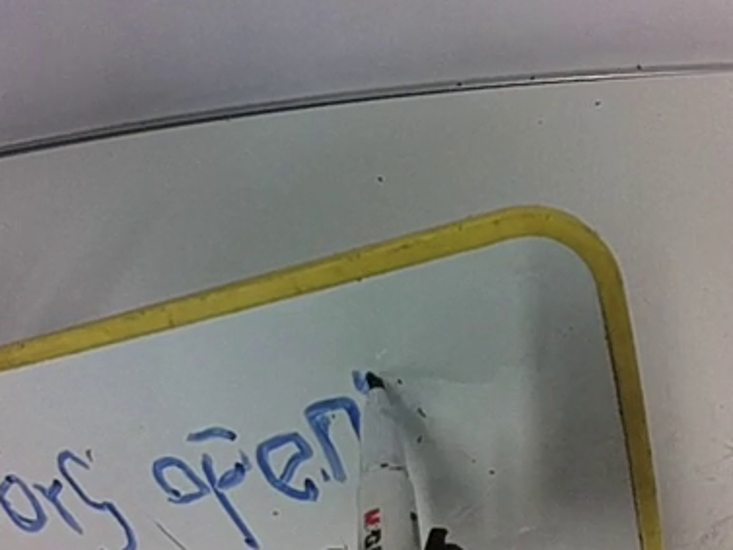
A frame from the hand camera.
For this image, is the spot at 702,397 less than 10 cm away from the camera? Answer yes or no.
No.
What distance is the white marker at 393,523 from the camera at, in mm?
98 mm.
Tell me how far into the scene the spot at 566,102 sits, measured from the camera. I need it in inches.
18.7 in.
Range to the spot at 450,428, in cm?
14.9 cm.
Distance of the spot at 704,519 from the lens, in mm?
261 mm.
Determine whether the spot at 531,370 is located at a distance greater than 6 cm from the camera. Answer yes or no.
Yes.
